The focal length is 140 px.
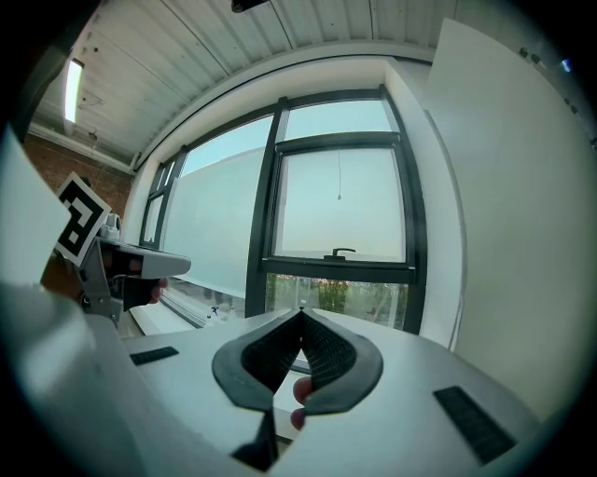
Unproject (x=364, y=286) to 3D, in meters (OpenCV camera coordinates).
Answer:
(0.348, 0.262, 0.729)

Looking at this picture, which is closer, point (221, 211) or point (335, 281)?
point (335, 281)

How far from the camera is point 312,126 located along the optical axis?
3.201ft

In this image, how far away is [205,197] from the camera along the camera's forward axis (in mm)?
1198

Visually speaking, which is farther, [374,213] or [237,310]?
[237,310]

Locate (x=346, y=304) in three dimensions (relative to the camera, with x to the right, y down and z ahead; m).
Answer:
(0.255, 0.368, 0.744)

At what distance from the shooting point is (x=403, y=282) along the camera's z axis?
0.59m

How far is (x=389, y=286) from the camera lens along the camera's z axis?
69.5 centimetres

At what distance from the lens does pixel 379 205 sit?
2.447 ft

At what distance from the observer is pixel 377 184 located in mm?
765

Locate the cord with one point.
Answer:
(339, 197)

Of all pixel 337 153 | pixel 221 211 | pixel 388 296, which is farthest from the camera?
pixel 221 211

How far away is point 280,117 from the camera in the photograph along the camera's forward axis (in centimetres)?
94.3

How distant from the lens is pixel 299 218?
2.872ft

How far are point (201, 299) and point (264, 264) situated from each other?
0.86 metres

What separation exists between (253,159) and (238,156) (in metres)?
0.23

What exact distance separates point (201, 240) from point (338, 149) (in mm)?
1356

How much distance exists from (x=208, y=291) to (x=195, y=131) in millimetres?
2006
